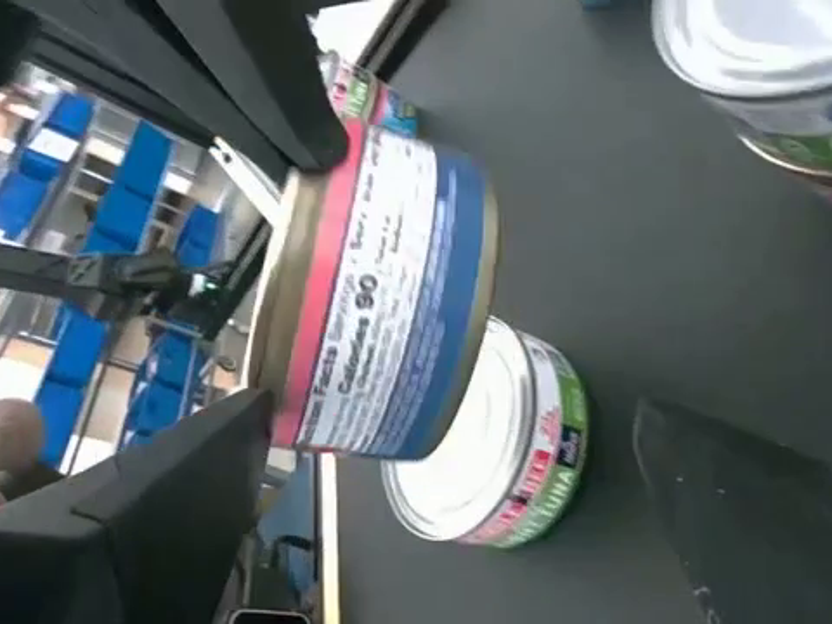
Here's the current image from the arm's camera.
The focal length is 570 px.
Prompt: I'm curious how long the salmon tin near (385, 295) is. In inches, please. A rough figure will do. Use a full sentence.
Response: In real life, the salmon tin near (385, 295) is about 3 in long.

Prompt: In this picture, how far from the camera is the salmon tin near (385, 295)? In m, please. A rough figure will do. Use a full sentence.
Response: The camera sees the salmon tin near (385, 295) at a depth of 0.11 m.

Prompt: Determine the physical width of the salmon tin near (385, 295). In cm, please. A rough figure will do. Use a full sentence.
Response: The physical width of the salmon tin near (385, 295) comes out to 4 cm.

